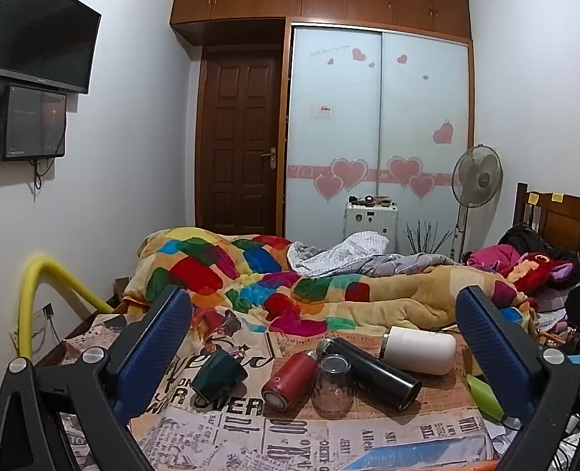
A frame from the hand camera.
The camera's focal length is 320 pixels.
Given the black flask at (370, 374) and the surface at (568, 31), return the one closer to the camera.
A) the black flask at (370, 374)
B) the surface at (568, 31)
A
which is deeper the newspaper-print cloth at (272, 433) or the white cup at (419, 349)
A) the newspaper-print cloth
B) the white cup
B
How far is the red bottle at (288, 380) from where the picture was taken?
A) 48 centimetres
B) 26 centimetres
C) 92 centimetres
D) 13 centimetres
A
Which is the more faraway one, the surface at (390, 197) or the dark green cup at (219, 375)?
A) the surface at (390, 197)
B) the dark green cup at (219, 375)
A
Please report the distance between the lens and the colourful quilt at (272, 274).
A) 479 centimetres
B) 122 centimetres
C) 241 centimetres
D) 61 centimetres
B
Measure the black flask at (370, 374) to the newspaper-print cloth at (272, 433), straight line.
A) 13 centimetres
B) 19 centimetres
B
